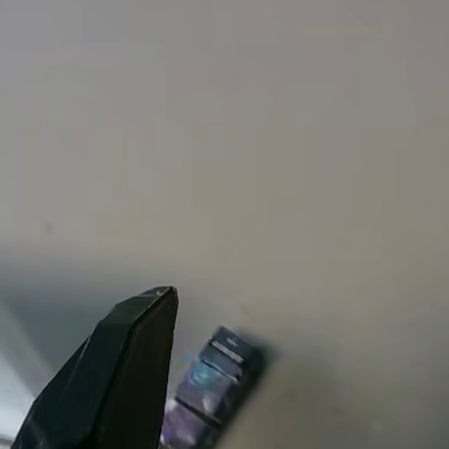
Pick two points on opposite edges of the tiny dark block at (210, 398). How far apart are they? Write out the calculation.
Real size: about 2.1 cm
Endpoints: (183, 380), (236, 415)
Size in pixels = sqrt((236 - 183)^2 + (415 - 380)^2) = 64 px
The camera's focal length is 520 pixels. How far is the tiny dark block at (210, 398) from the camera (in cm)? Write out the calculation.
Depth = focal length * real size / size in pixels = 520 * 2.1 / 64 = 17.1 cm
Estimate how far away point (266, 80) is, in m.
0.233
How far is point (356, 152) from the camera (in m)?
0.210
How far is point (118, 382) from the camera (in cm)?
8.6
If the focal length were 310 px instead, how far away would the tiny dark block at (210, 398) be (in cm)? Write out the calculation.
Depth = focal length * real size / size in pixels = 310 * 2.1 / 64 = 10.2 cm
